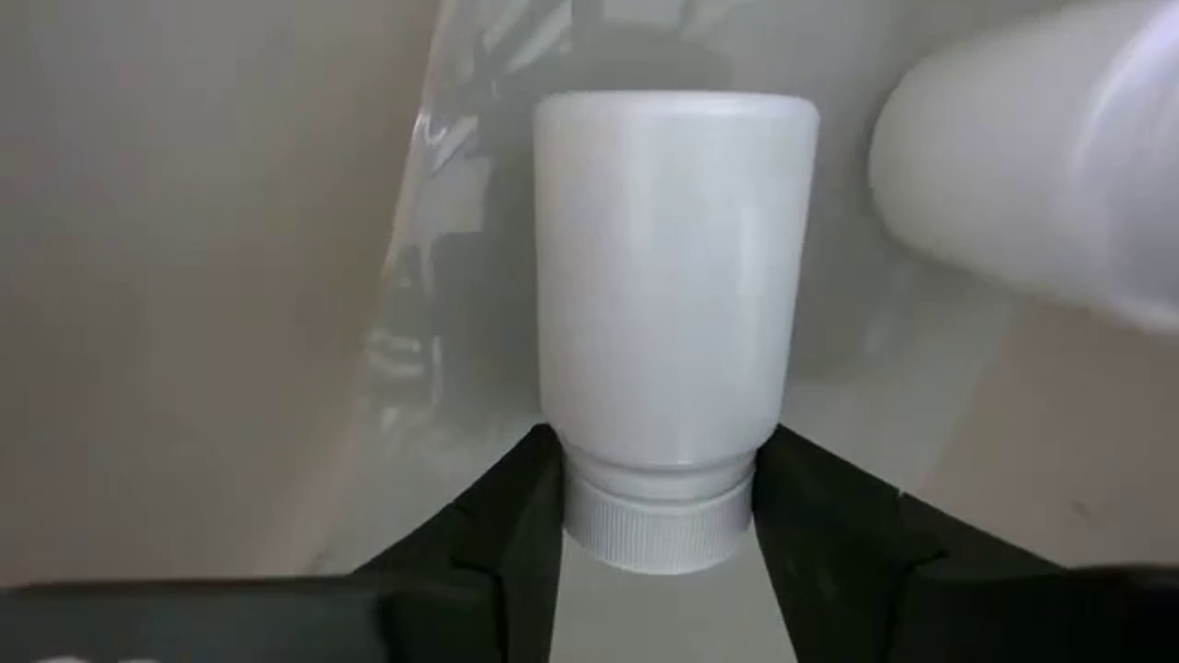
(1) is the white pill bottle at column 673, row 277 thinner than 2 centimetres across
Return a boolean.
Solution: false
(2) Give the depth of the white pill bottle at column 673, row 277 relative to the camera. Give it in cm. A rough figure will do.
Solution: 8 centimetres
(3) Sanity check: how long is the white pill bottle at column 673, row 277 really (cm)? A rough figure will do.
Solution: 7 centimetres
